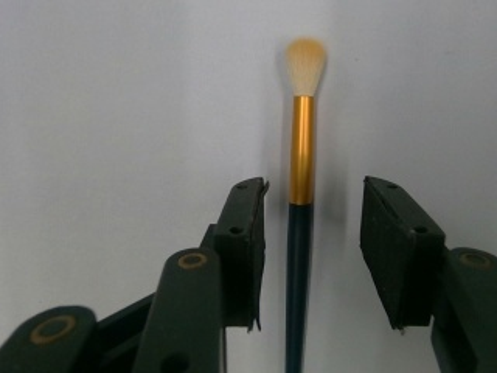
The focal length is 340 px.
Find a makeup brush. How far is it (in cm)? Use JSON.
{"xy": [305, 50], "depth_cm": 10.7}
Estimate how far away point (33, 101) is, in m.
0.124
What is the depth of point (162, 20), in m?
0.112
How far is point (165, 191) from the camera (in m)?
0.127
